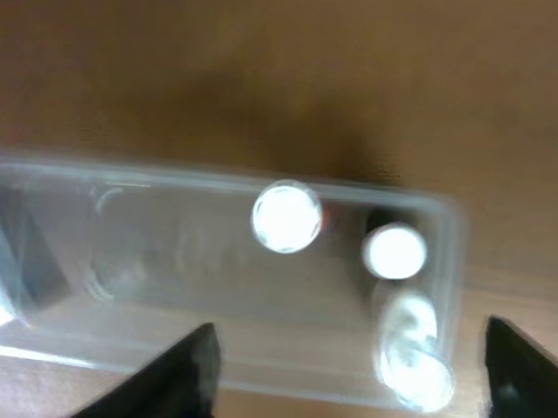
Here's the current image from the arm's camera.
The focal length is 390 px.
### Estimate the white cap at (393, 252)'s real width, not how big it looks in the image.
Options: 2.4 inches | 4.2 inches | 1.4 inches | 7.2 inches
1.4 inches

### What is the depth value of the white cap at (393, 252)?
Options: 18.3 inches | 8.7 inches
8.7 inches

